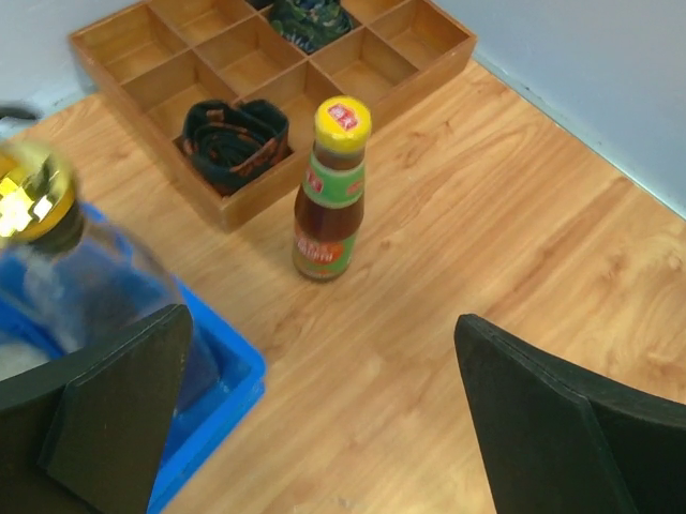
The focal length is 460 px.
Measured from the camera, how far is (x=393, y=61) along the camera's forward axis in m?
0.503

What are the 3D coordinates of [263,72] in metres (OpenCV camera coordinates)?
(-0.090, -0.207, 0.515)

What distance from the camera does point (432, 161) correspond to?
1.619 feet

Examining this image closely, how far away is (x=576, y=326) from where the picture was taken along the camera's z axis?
1.413 feet

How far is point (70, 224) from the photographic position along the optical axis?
5.91 inches

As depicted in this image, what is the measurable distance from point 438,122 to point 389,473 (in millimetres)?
361

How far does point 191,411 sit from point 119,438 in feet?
0.912

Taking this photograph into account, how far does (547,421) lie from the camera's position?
0.292ft

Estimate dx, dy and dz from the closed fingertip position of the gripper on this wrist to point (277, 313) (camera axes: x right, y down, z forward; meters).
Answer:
(-0.051, 0.029, 0.256)

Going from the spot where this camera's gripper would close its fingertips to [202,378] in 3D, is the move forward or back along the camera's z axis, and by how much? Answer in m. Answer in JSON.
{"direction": "forward", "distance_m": 0.187}

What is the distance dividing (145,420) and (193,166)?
31.5cm

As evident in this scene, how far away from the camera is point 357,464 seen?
360mm

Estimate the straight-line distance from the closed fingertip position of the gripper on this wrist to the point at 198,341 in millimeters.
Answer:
193

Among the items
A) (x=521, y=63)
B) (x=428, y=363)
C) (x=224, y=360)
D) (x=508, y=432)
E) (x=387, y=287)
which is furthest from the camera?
(x=521, y=63)

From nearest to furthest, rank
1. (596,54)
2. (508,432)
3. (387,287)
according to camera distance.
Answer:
1. (508,432)
2. (387,287)
3. (596,54)

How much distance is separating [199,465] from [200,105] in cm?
30.0

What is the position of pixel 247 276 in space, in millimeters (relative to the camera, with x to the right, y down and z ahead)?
(-87, 18, 416)

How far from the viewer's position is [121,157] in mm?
453

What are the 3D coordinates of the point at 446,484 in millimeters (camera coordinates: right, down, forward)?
(80, 178, 361)

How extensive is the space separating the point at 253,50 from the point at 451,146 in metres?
0.249

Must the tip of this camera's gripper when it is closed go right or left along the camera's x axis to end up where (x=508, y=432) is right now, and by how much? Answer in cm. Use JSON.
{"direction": "right", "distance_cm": 4.5}

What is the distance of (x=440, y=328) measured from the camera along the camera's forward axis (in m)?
0.416

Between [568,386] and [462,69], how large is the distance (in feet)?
1.732

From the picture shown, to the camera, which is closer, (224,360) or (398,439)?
(224,360)

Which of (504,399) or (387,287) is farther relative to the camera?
(387,287)

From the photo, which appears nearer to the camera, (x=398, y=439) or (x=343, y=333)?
(x=398, y=439)

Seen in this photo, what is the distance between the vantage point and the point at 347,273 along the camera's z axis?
16.86 inches
